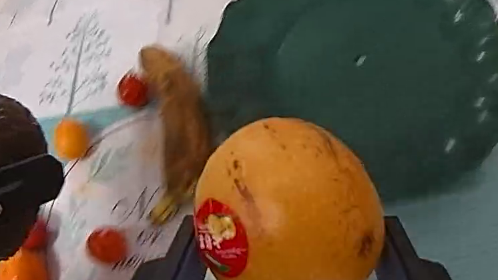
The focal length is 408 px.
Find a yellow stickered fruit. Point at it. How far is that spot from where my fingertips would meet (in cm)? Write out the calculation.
Where the fingertips would meet: pixel (294, 230), depth ~ 12.9 cm
Yellow stickered fruit: pixel (289, 216), depth ~ 8.9 cm
Forward = object depth - fingertip depth = 8.9 - 12.9 = -4.0 cm
Right of the fingertips ~ -0.1 cm
Down from the fingertips ~ -1.5 cm
Distance = sqrt(forward**2 + right**2 + down**2) = sqrt((-4.0)**2 + (-0.1)**2 + (-1.5)**2) = 4.3 cm
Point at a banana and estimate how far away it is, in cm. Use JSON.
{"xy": [179, 126], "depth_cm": 28.1}
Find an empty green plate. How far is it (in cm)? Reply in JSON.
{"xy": [362, 86], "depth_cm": 30.5}
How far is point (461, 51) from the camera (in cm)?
30.1
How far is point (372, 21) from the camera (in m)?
0.334
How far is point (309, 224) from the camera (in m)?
0.090
